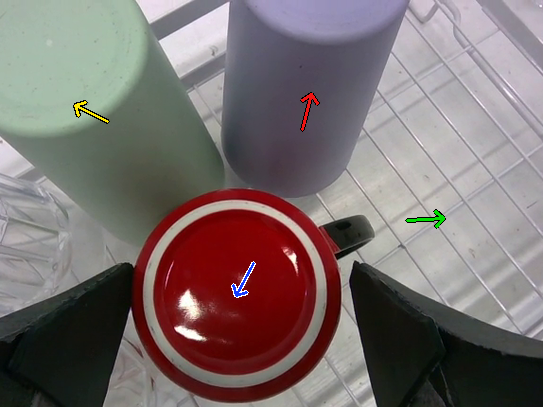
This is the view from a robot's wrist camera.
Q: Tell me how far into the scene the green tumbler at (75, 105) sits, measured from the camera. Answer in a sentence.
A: The distance between the lens and the green tumbler at (75, 105) is 10.7 cm.
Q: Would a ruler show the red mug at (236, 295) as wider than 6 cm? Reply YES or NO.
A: YES
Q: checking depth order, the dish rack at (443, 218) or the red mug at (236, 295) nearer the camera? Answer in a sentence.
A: Between the red mug at (236, 295) and the dish rack at (443, 218), the nearer to the camera turns out to be the red mug.
